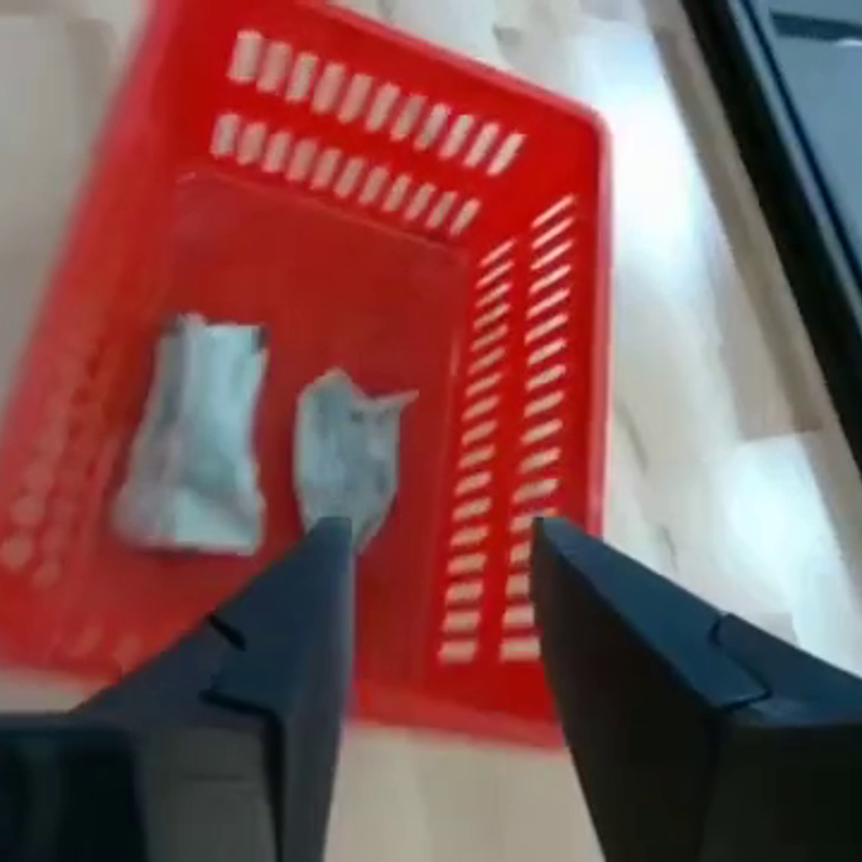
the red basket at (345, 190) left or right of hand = left
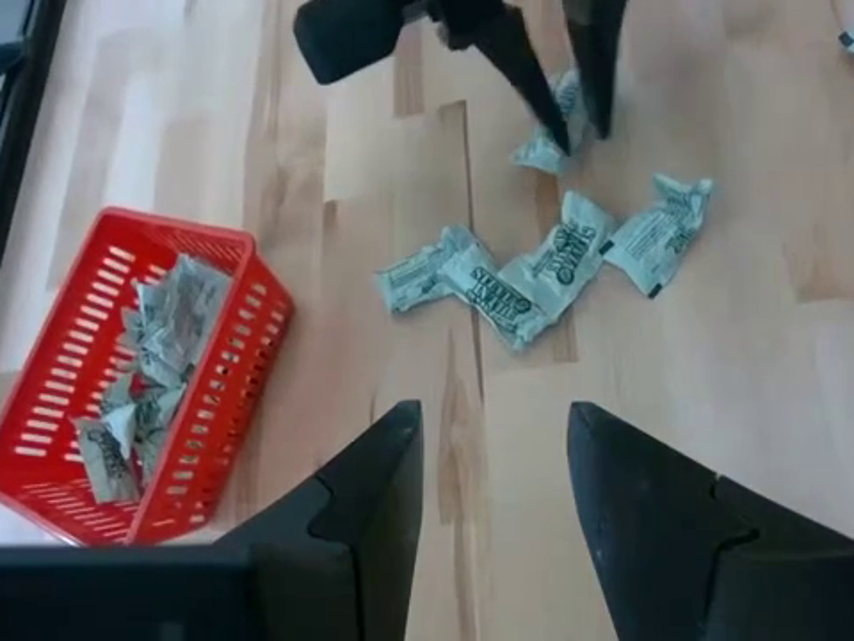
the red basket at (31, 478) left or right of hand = left
